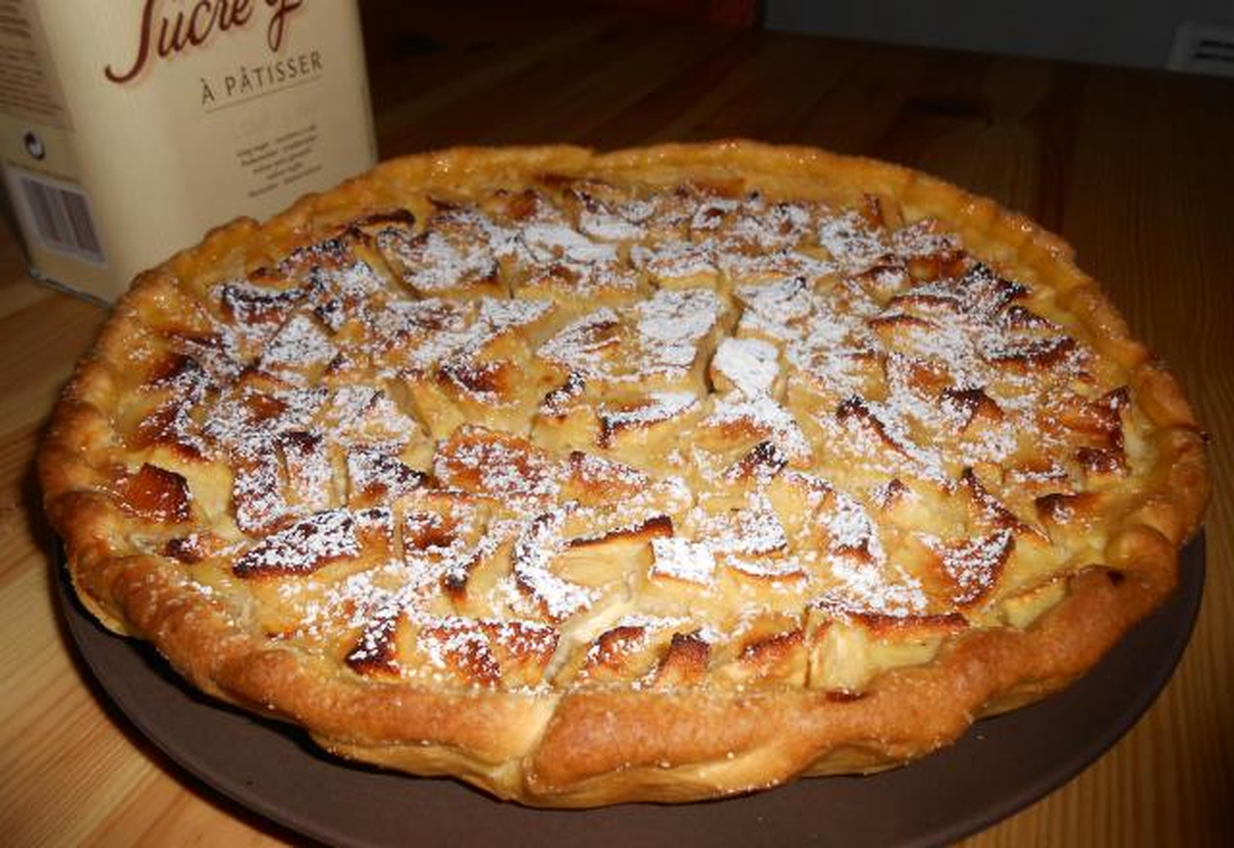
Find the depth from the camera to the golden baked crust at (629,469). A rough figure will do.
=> About 34 centimeters from the camera.
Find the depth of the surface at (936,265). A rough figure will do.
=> About 43 centimeters from the camera.
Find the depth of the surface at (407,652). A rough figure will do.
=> About 30 centimeters from the camera.
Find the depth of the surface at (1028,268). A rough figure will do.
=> About 43 centimeters from the camera.
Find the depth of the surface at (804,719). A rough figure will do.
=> About 28 centimeters from the camera.
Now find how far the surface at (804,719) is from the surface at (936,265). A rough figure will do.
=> About 19 centimeters apart.
